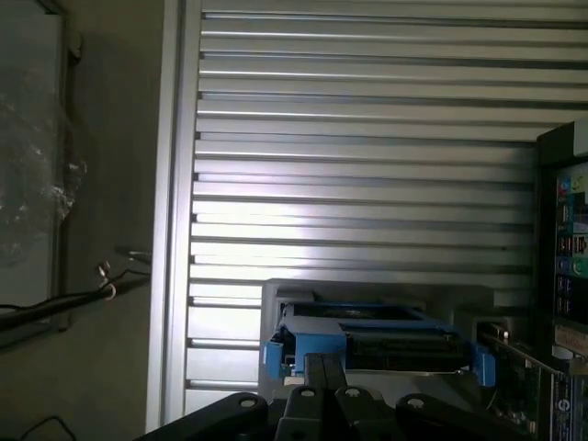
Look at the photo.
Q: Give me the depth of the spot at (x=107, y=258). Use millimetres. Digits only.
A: 1172
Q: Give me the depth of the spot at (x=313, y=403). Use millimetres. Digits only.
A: 100
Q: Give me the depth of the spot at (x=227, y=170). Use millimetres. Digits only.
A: 350
